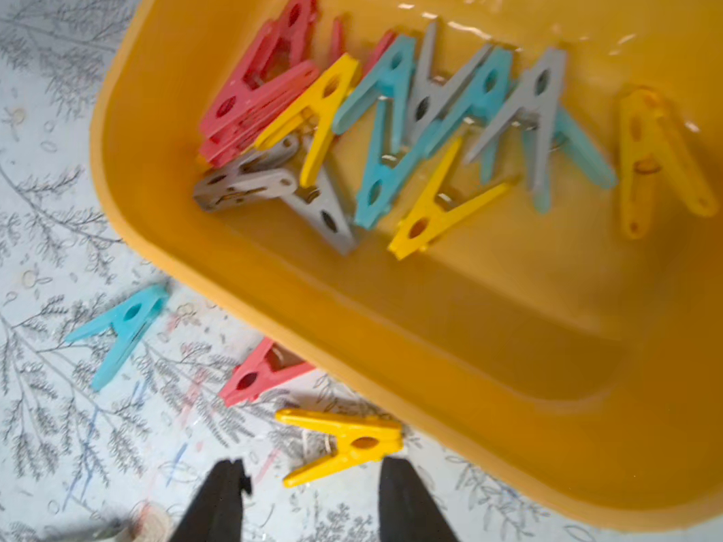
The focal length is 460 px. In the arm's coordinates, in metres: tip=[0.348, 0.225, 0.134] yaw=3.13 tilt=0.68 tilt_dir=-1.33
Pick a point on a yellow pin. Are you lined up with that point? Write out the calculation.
Yellow pin: pixel (341, 440)
Going straight down, the gripper lands at: (364, 393)
Gap right in the image ≈ -0.010 m
Gap up in the image ≈ -0.018 m
Image right, in the arm's axes = (cos(yaw), sin(yaw)) = (cos(3.13), sin(3.13)) = (-1.000, 0.012)
Image up, in the arm's axes = (-sin(yaw), cos(yaw)) = (-0.012, -1.000)
Move = gap right × image right + gap up × image up = -0.010 × (-1.000, 0.012) + (-0.018) × (-0.012, -1.000) = (0.010, 0.018) m
New position = tip + move = (0.348, 0.225) + (0.010, 0.018) = (0.358, 0.243) m
Distance to move = √(0.010² + 0.018²) = 0.021 m
Lined up (within 0.02 m)? 0.021 ≥ 0.02, so no
